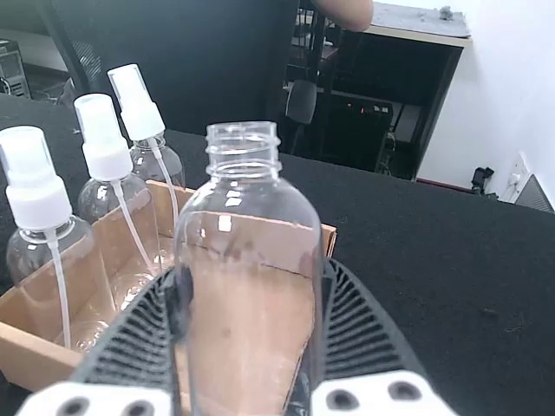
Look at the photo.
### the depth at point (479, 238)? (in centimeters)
That's 35.5 centimeters.

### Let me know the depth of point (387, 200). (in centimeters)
The depth is 39.4 centimeters.

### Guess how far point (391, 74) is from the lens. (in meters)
The camera is 1.563 meters from point (391, 74).

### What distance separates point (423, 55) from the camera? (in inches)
It's about 59.7 inches away.

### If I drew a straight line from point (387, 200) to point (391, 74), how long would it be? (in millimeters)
Looks like 1325 millimeters.

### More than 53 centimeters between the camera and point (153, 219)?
No

